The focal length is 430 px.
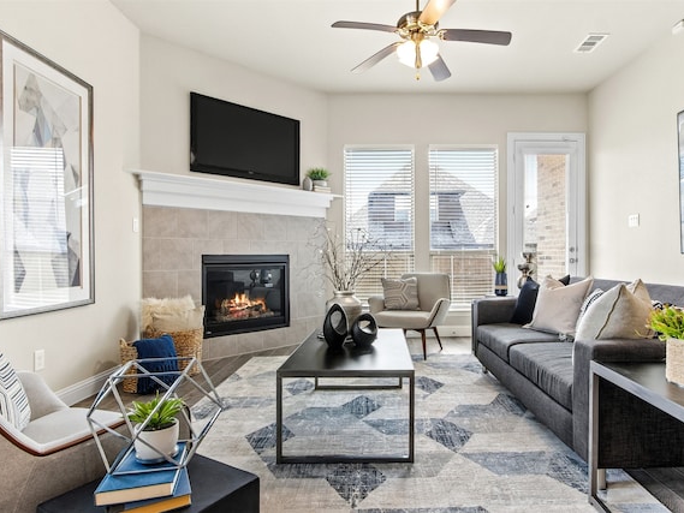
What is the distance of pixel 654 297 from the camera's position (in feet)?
8.54

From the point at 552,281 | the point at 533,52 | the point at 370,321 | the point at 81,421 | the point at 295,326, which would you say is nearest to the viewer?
the point at 81,421

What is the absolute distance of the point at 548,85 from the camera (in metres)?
4.75

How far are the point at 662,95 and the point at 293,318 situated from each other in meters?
4.08

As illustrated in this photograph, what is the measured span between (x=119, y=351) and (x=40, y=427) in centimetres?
206

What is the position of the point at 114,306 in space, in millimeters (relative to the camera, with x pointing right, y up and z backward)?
(-1769, -394, -3378)

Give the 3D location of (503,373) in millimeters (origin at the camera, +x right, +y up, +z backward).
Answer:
(1089, -788, -2854)

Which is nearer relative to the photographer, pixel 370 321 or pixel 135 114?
pixel 370 321

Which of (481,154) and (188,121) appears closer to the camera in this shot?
(188,121)

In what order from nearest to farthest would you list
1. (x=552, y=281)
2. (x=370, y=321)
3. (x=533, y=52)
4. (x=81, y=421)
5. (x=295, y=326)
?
1. (x=81, y=421)
2. (x=370, y=321)
3. (x=552, y=281)
4. (x=533, y=52)
5. (x=295, y=326)

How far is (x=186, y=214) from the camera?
3.96m

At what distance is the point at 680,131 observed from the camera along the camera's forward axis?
3333 millimetres

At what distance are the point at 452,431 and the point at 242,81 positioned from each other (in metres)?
3.85

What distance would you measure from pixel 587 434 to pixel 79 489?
1842 millimetres

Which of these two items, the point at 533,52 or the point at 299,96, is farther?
the point at 299,96

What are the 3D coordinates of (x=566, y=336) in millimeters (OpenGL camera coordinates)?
(1499, -537, -2804)

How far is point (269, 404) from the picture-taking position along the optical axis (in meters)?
2.80

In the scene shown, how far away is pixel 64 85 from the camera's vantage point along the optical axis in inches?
111

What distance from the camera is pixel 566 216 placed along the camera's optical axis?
4988 mm

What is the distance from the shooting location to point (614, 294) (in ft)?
6.40

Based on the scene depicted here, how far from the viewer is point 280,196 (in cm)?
453

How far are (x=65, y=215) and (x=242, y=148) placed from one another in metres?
1.98

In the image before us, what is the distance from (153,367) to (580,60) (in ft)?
15.5
